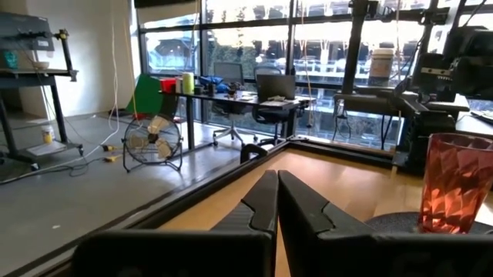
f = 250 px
**Question:** Is the measured width of the fan above 1 m? (yes/no)
**Answer:** No

**Question:** Pretend the robot grabs the dark placemat at column 397, row 221 and brings it to the fan. Does the gripper carry it left or right in the frame?
**Answer:** Left

**Question:** When the fan is the comparison point, does the dark placemat at column 397, row 221 sit farther from the camera or closer to it?
**Answer:** Closer

**Question:** Which direction on screen, down or up, brings the dark placemat at column 397, row 221 to the fan?
**Answer:** Up

